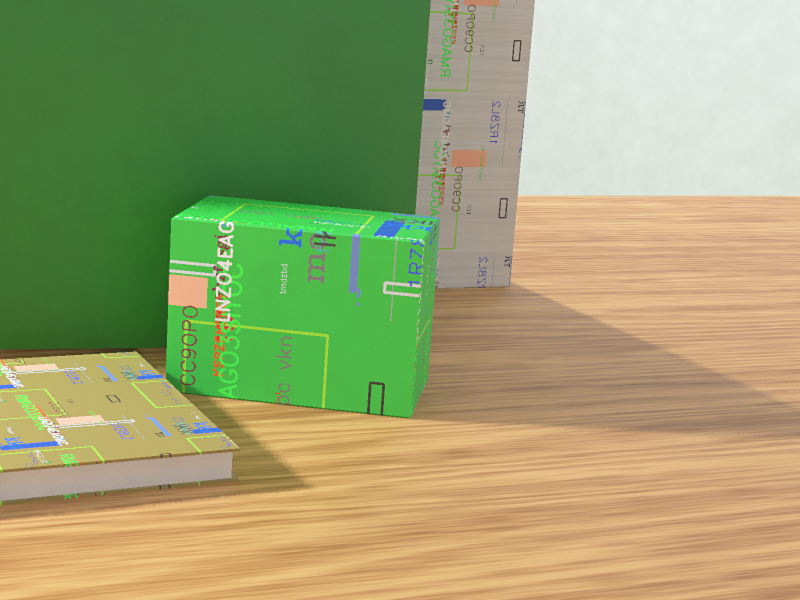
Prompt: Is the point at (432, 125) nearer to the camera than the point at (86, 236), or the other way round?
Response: The point at (86, 236), it seems.

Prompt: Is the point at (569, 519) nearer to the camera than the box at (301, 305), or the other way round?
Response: The point at (569, 519), it seems.

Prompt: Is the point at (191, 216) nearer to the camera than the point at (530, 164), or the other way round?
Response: The point at (191, 216), it seems.

